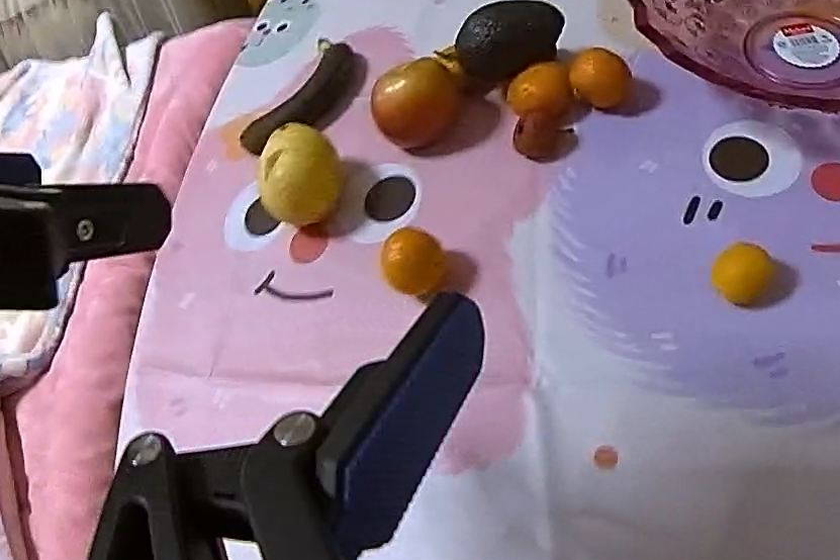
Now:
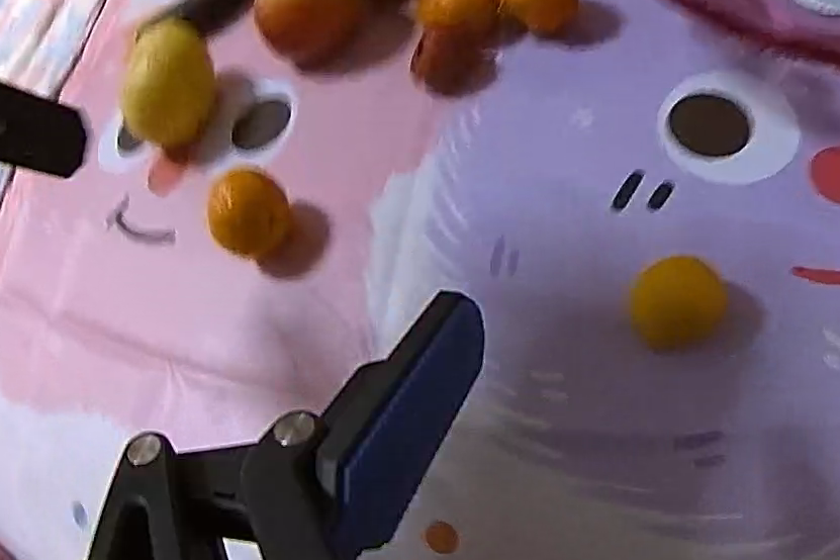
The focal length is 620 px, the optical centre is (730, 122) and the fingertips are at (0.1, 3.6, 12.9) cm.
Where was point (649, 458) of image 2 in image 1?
[740, 376]
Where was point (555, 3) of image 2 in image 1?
[615, 85]
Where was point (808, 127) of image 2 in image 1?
[806, 152]
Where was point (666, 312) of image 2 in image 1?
[736, 282]
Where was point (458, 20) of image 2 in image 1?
[543, 105]
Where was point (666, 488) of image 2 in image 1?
[756, 394]
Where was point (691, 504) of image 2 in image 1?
[773, 402]
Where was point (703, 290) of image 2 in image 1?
[757, 265]
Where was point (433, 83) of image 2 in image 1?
[532, 153]
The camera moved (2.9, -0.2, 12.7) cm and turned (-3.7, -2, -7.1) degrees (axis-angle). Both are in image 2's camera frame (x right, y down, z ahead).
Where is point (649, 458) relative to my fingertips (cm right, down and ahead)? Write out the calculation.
Same point in image 1: (740, 376)
Lens distortion: too large to triangulate
Estimated depth: about 19.5 cm
Right of the camera: about -2.9 cm
Down from the camera: about 11.9 cm
Offset = (right, down, depth) - fingertips = (-2.9, 11.9, 19.5) - (0.1, 3.6, 12.9) = (-3.0, 8.3, 6.6) cm
Would closing now pinch that exact spot? no
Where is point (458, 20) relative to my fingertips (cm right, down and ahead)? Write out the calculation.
Same point in image 1: (543, 105)
Lens distortion: too large to triangulate
Estimated depth: about 29.3 cm
Right of the camera: about -14.0 cm
Down from the camera: about -5.2 cm
Offset = (right, down, depth) - fingertips = (-14.0, -5.2, 29.3) - (0.1, 3.6, 12.9) = (-14.1, -8.8, 16.4) cm
Would closing now pinch that exact spot? no
